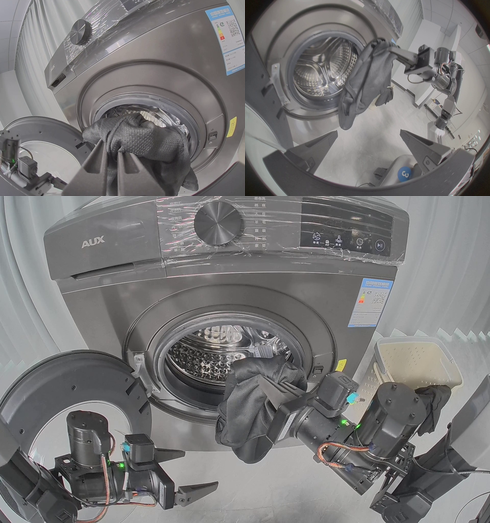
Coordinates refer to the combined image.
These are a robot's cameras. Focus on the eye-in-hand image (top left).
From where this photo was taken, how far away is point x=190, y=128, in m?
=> around 0.176 m
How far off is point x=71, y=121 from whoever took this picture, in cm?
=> around 35.5 cm
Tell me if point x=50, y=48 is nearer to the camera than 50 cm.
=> no
